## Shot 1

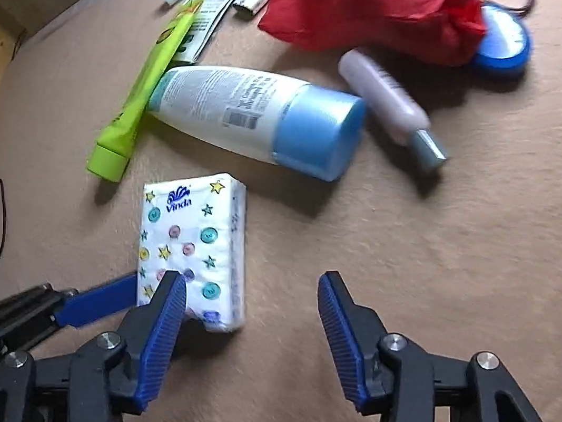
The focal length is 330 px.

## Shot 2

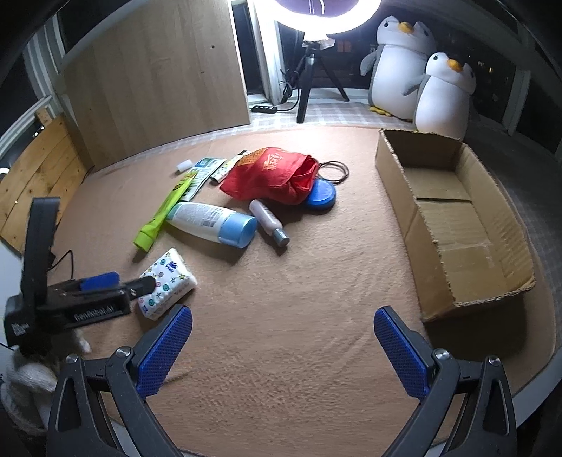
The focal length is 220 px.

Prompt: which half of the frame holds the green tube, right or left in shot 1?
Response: left

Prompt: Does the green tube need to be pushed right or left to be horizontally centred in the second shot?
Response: right

